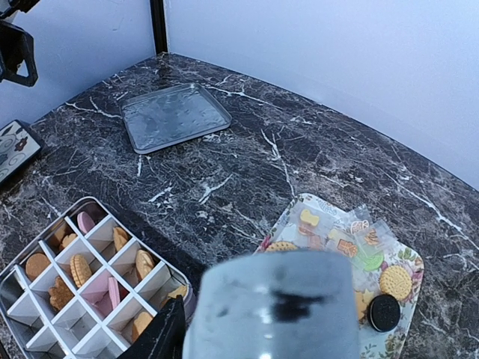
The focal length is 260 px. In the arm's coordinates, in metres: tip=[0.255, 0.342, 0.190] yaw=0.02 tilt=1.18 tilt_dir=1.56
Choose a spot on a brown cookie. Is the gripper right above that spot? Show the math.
Brown cookie: at (78, 265)
Spot straight below the gripper: (224, 346)
Offset right in the picture ≈ -0.155 m
Offset up in the picture ≈ 0.062 m
Picture right, in the arm's axes = (cos(yaw), sin(yaw)) = (cos(0.02), sin(0.02)) = (1.000, 0.020)
Picture up, in the arm's axes = (-sin(yaw), cos(yaw)) = (-0.020, 1.000)
Move = offset right × picture right + offset up × picture up = -0.155 × (1.000, 0.020) + 0.062 × (-0.020, 1.000) = (-0.156, 0.059) m
Goal = tip + move = (0.255, 0.342) + (-0.156, 0.059) = (0.099, 0.401) m
Length of the move = √((-0.156)² + 0.059²) = 0.167 m
Lined up (within 0.02 m)? 0.167 ≥ 0.02, so no
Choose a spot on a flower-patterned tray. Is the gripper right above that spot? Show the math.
Flower-patterned tray: at (379, 345)
Spot straight below the gripper: (224, 346)
Offset right in the picture ≈ 0.177 m
Offset up in the picture ≈ -0.021 m
Picture right, in the arm's axes = (cos(yaw), sin(yaw)) = (cos(0.02), sin(0.02)) = (1.000, 0.020)
Picture up, in the arm's axes = (-sin(yaw), cos(yaw)) = (-0.020, 1.000)
Move = offset right × picture right + offset up × picture up = 0.177 × (1.000, 0.020) + (-0.021) × (-0.020, 1.000) = (0.177, -0.017) m
Goal = tip + move = (0.255, 0.342) + (0.177, -0.017) = (0.432, 0.325) m
Length of the move = √(0.177² + (-0.017)²) = 0.178 m
Lined up (within 0.02 m)? 0.178 ≥ 0.02, so no
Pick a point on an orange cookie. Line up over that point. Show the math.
Orange cookie: at (37, 263)
Spot straight below the gripper: (224, 346)
Offset right in the picture ≈ -0.225 m
Offset up in the picture ≈ 0.060 m
Picture right, in the arm's axes = (cos(yaw), sin(yaw)) = (cos(0.02), sin(0.02)) = (1.000, 0.020)
Picture up, in the arm's axes = (-sin(yaw), cos(yaw)) = (-0.020, 1.000)
Move = offset right × picture right + offset up × picture up = -0.225 × (1.000, 0.020) + 0.060 × (-0.020, 1.000) = (-0.226, 0.055) m
Goal = tip + move = (0.255, 0.342) + (-0.226, 0.055) = (0.029, 0.397) m
Length of the move = √((-0.226)² + 0.055²) = 0.233 m
Already lined up (within 0.02 m)? 0.233 ≥ 0.02, so no
